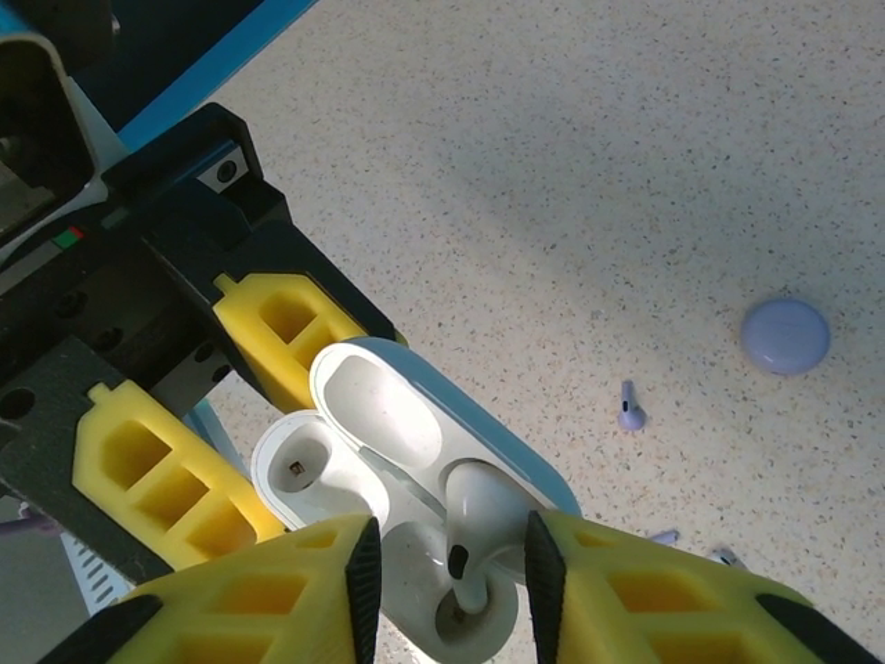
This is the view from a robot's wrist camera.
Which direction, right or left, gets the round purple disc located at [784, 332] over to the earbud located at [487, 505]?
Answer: left
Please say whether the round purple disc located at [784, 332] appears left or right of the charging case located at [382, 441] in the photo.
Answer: right
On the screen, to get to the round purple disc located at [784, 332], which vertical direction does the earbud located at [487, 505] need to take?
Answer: up
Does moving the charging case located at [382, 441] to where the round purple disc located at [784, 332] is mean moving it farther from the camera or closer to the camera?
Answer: farther
